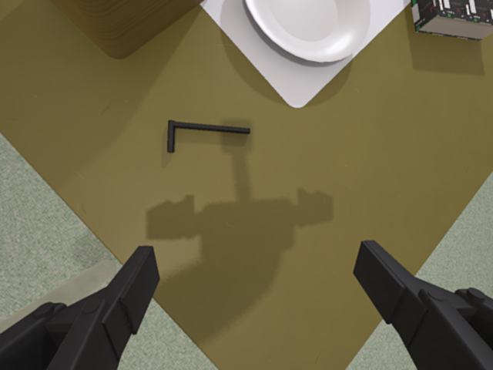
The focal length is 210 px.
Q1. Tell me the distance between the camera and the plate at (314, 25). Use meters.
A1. About 0.256 m.

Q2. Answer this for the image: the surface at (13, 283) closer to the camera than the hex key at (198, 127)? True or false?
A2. False.

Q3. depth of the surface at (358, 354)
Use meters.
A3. About 1.241 m.

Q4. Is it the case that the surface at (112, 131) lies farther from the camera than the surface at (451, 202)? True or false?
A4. False.

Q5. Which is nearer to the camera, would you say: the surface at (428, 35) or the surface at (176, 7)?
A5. The surface at (176, 7).

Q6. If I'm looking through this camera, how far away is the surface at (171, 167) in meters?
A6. About 0.205 m.

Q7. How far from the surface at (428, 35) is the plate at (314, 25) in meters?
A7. About 0.197 m.

